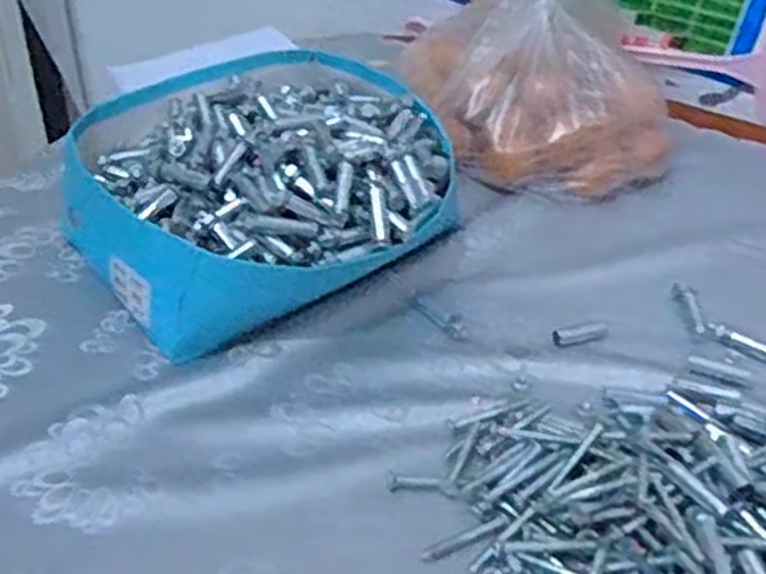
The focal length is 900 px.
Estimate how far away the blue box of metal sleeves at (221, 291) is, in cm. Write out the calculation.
Edges: (82, 257), (412, 98)
True size: about 29.4 cm
Apparent size = sqrt((412 - 82)^2 + (257 - 98)^2) = 366 px
Distance = focal length * true size / apparent size = 900 * 29.4 / 366 = 72.3 cm
